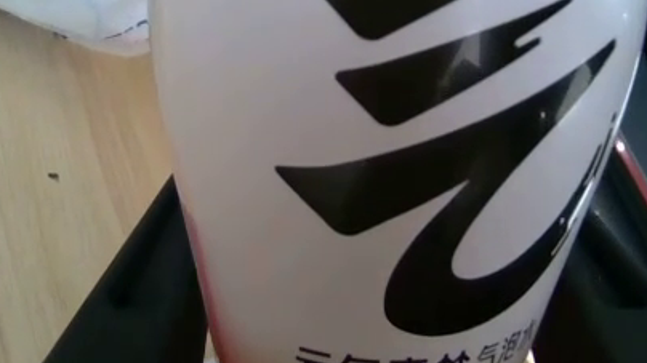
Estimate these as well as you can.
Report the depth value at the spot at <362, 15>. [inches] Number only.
2.1
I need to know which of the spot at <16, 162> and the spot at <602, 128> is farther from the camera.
spot at <16, 162>
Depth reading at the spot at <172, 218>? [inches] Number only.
3.7
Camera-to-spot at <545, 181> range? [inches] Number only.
2.6
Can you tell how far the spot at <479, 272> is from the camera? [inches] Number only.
2.7
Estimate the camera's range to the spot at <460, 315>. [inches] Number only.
2.8
